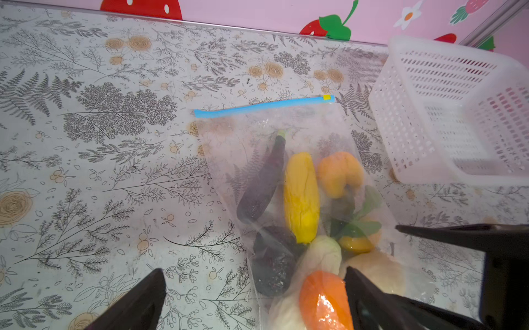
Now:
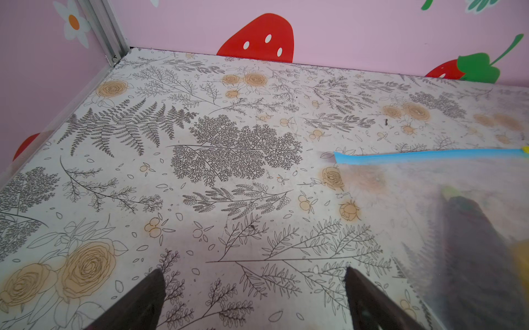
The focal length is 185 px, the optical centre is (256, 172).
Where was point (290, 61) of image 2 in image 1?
[179, 18]
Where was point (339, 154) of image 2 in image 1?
[202, 111]
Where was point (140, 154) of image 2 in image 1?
[32, 124]
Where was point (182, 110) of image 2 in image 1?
[66, 80]
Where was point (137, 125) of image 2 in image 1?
[23, 97]
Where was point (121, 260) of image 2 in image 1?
[37, 199]
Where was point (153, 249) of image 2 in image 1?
[60, 190]
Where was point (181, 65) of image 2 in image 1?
[58, 27]
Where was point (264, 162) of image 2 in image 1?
[145, 122]
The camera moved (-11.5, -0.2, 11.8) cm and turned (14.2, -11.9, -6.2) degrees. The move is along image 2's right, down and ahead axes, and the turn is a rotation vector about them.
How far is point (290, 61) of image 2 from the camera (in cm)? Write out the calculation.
Same point in image 1: (179, 18)
Lens distortion: small, but non-square pixels can throw off triangulation
Estimated depth ≈ 38.9 cm
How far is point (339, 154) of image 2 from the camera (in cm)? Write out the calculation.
Same point in image 1: (202, 111)
Lens distortion: small
Corrected for the turn = (202, 111) rotated by (-14.2, 11.9, 6.2) degrees = (247, 157)
Parallax in x = 247 − 339 = -92 px
Pixels from centre = 247 − 256 = -9 px
Depth = (focal length × move right − pixels from centre × move ahead) ÷ parallax = (185 × (-11.5) − (-9) × 11.8) ÷ (-92) = (-2127.5 − (-106.2)) ÷ (-92) = -2021.3 ÷ (-92) = 22.0 cm
